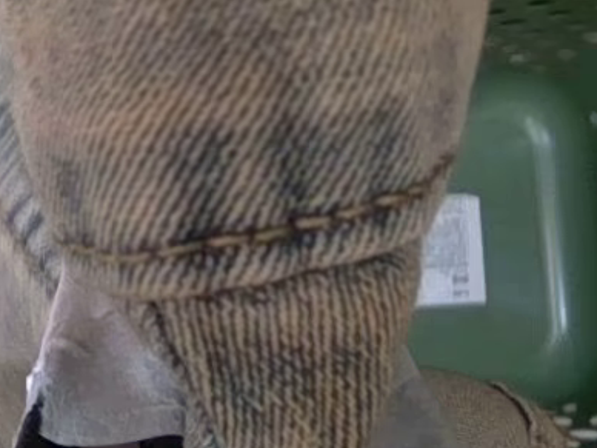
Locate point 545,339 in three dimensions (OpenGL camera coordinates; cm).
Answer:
(15.3, -7.4, -68.2)

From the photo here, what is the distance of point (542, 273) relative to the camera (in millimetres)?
684

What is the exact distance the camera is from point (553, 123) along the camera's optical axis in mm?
678

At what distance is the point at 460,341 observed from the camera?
673mm

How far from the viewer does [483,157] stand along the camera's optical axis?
679mm

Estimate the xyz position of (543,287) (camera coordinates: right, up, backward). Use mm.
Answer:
(152, -40, -684)

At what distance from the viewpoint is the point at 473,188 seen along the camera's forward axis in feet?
2.220

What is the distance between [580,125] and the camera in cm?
67.0

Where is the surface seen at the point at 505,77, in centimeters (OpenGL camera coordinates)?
(12.6, 9.3, -66.5)

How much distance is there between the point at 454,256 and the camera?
67.2 cm

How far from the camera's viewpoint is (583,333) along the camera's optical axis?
679 millimetres

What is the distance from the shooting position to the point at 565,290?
2.236 feet
